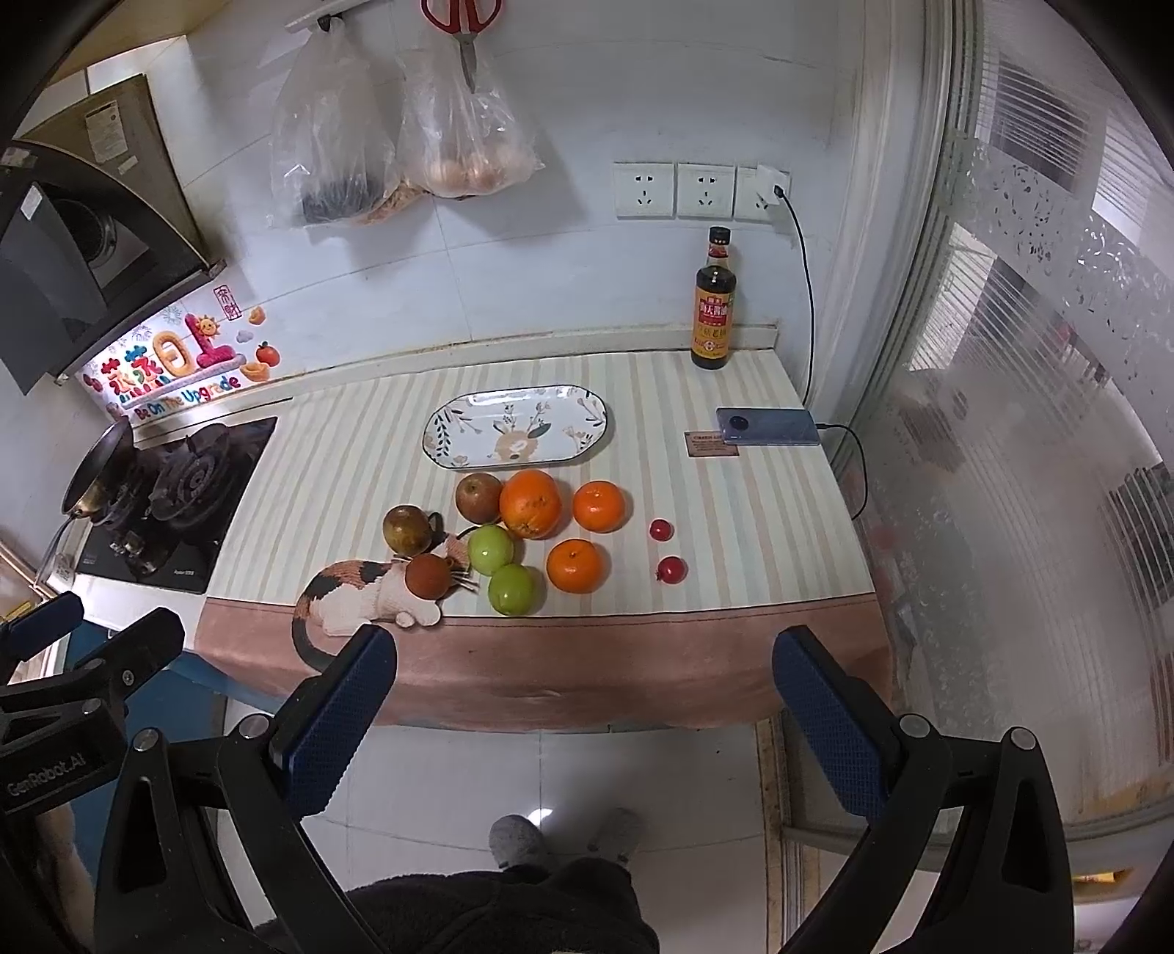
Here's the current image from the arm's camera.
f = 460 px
I need the width of the large orange seen at [532, 508]. Measure in cm. 7.3 cm
Before I pick it up, is the green apple seen at [511, 588] wider than 8 cm? Yes or no? no
